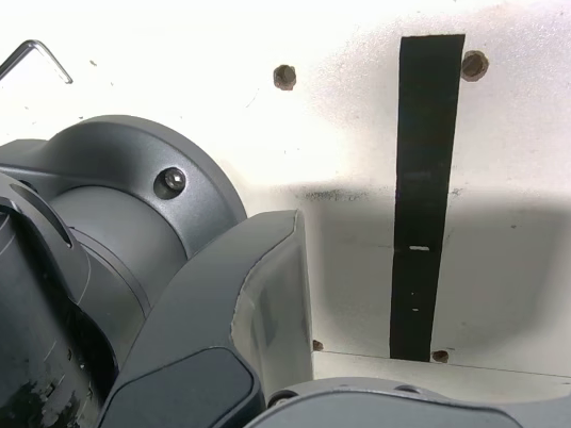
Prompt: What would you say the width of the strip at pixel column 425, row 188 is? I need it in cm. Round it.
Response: around 2 centimeters

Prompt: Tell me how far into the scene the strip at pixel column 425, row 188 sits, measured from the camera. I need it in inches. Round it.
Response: around 6 inches

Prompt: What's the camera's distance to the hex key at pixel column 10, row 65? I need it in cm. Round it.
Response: around 17 centimeters

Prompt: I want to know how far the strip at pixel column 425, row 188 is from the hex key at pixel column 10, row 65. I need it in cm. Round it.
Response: around 18 centimeters

